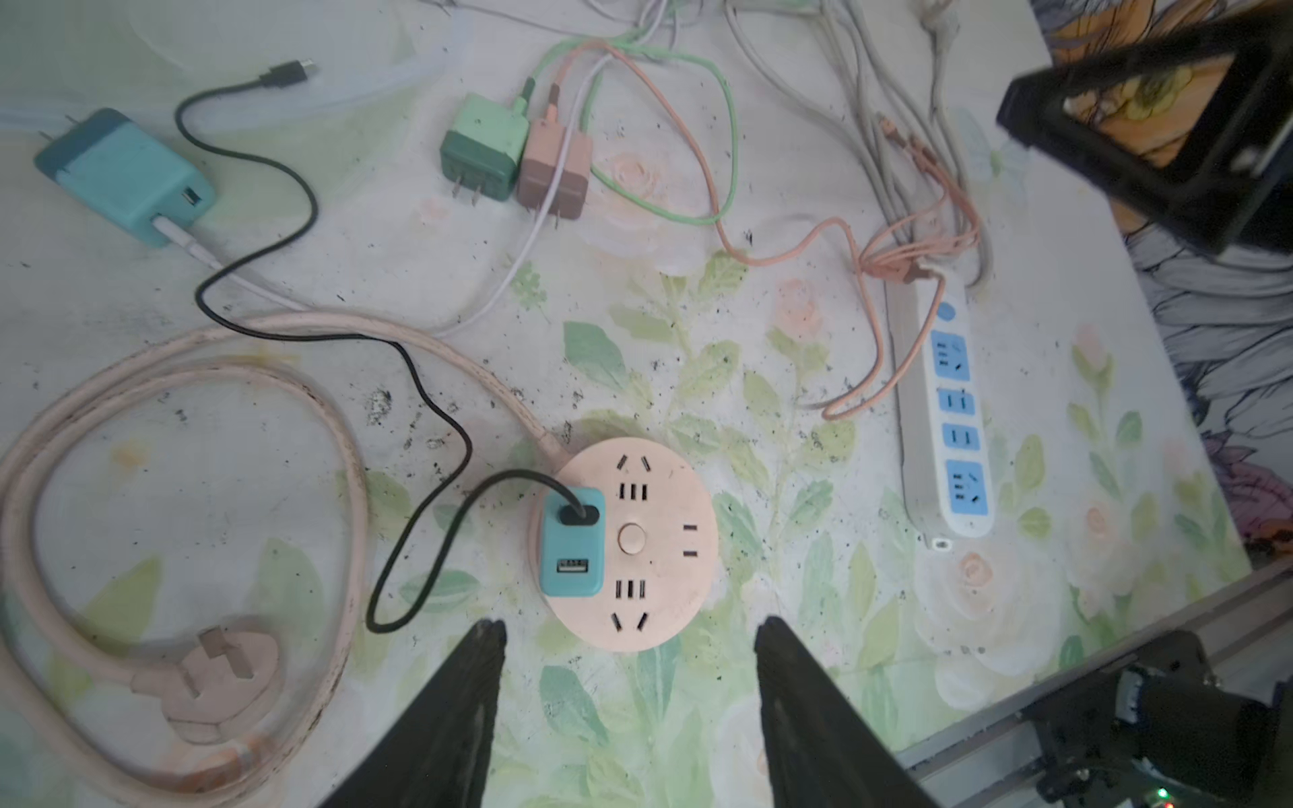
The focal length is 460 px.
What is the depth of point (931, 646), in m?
0.310
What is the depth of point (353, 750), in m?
0.207
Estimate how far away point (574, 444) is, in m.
0.268
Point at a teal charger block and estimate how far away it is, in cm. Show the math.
Pixel: (110, 163)
Edges: (100, 213), (154, 138)
Size in pixels = √((154 − 100)² + (213 − 138)²) = 92 px
Real size ≈ 4.0 cm
Distance from the camera = focal length × real size ÷ size in pixels = 460 × 4.0 ÷ 92 = 20.0 cm
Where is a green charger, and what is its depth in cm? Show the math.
Pixel: (482, 147)
Edges: (448, 131), (526, 140)
Size in pixels = √((526 − 448)² + (140 − 131)²) = 79 px
Real size ≈ 4.3 cm
Distance from the camera = focal length × real size ÷ size in pixels = 460 × 4.3 ÷ 79 = 25.0 cm
